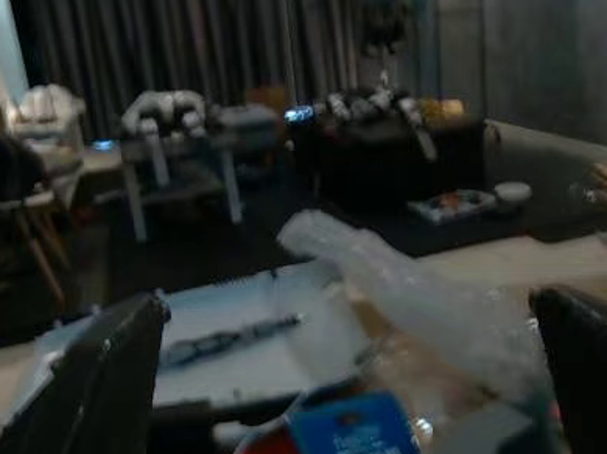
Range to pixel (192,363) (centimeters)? 53.2
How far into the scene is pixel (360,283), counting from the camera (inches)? 18.5
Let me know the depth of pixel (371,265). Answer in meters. 0.464
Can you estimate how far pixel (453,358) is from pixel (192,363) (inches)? 9.1
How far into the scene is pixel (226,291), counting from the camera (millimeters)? 628
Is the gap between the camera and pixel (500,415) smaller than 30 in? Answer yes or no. Yes.
